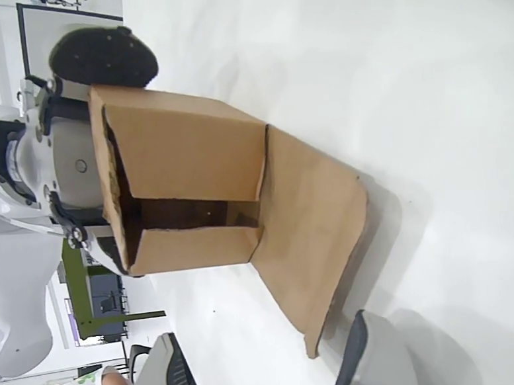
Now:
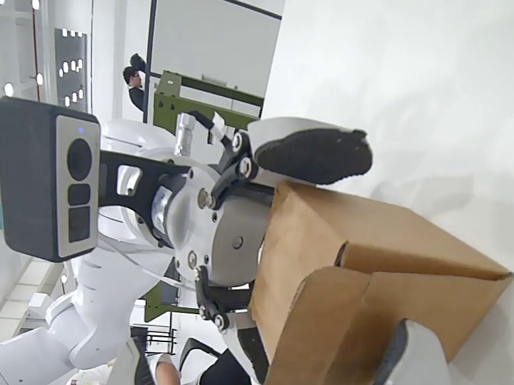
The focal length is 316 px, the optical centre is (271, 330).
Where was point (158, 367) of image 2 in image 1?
[104, 379]
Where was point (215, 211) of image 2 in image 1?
[47, 136]
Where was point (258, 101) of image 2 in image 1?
hidden
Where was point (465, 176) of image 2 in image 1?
[234, 47]
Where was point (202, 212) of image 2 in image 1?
[41, 144]
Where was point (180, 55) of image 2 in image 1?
hidden
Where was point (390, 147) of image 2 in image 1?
[199, 59]
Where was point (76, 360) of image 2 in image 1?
out of view
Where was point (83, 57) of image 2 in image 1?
out of view
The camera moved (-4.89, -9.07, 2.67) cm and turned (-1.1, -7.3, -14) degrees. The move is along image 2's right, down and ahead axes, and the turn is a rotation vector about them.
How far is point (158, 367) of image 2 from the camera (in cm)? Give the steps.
In image 1: (104, 379)
Lens distortion: small
Without the rotation = (104, 379) rotated by (1.1, 7.3, 14) degrees = (147, 336)
Shift in y = 336 - 367 = -31 px
Pixels from centre = 336 - 330 = 6 px
Depth = (focal length × move down - pixels from centre × move ahead) / shift = (316 × (-9.07) - 6 × 2.67) / (-31) = (-2866.12 - 16.02) / (-31) = -2882.14 / (-31) = 93.0 cm
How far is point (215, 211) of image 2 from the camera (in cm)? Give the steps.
In image 1: (47, 136)
Lens distortion: too large to triangulate
Estimated depth ≈ 17.9 cm
